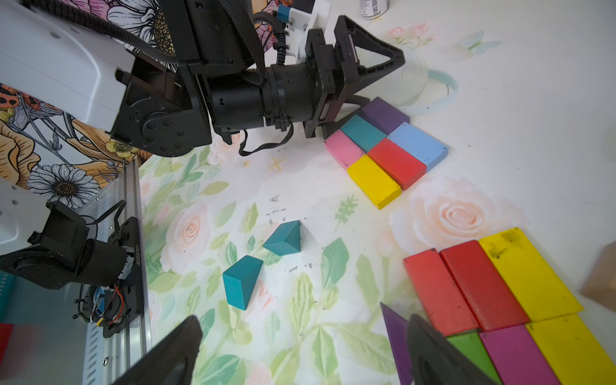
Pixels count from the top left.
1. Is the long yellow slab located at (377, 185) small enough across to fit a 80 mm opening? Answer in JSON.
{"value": true}
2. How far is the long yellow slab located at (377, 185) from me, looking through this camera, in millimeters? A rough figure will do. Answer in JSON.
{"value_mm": 241}
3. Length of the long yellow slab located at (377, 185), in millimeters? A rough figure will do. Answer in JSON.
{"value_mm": 60}
